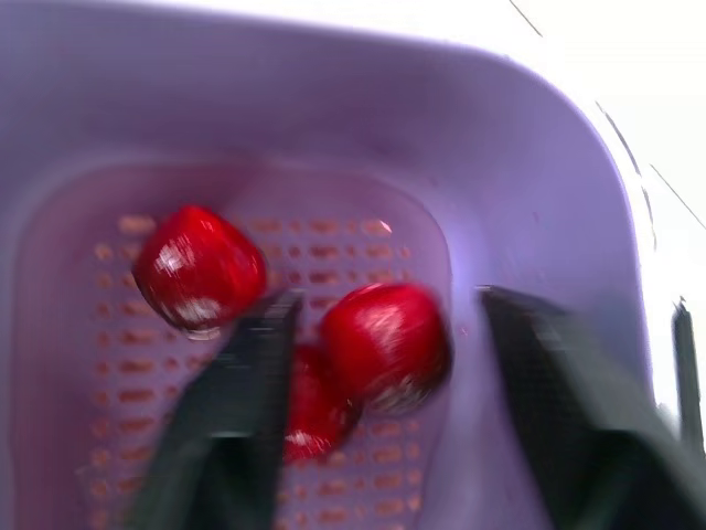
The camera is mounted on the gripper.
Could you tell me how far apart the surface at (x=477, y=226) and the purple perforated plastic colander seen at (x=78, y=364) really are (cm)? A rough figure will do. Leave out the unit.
12
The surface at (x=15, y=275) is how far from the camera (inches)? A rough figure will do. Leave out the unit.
4
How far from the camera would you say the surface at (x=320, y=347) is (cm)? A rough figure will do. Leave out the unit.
10
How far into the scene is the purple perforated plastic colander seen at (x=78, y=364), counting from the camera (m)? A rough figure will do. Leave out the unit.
0.11
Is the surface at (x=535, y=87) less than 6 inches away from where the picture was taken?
Yes.
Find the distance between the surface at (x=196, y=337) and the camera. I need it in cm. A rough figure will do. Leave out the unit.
12
